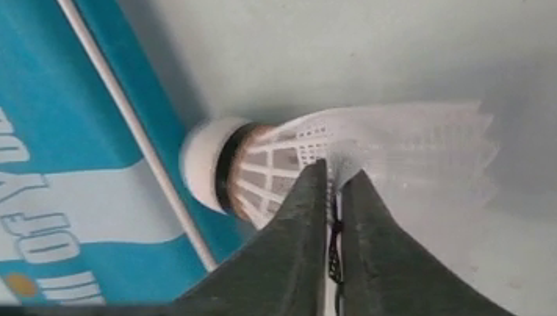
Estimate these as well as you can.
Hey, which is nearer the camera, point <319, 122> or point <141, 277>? point <319, 122>
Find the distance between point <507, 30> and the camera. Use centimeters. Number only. 16.3
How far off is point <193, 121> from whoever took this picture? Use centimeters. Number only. 19.8
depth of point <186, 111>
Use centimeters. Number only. 19.6
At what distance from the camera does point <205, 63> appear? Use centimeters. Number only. 18.7
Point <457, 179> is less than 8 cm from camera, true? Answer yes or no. no
